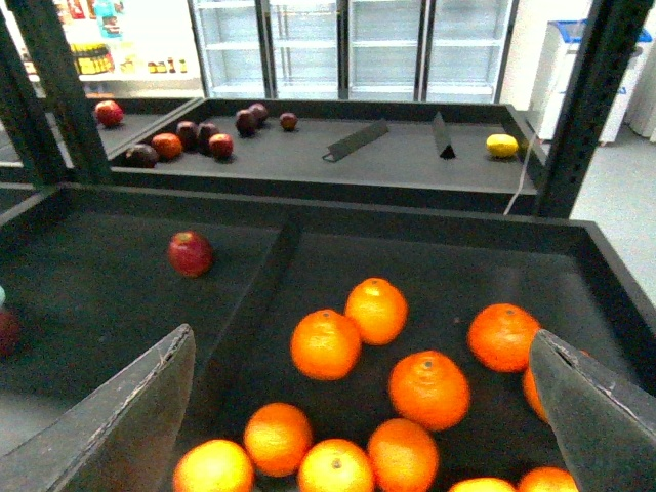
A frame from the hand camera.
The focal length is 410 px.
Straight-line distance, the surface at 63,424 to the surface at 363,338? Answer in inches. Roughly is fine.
22 inches
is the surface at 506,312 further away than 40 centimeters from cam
Yes
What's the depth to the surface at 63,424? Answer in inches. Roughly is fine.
3 inches
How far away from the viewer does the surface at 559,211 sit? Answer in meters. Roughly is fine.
0.88 meters
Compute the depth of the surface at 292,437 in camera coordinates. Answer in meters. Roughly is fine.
0.45 meters
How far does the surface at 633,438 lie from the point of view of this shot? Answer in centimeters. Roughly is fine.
7 centimeters
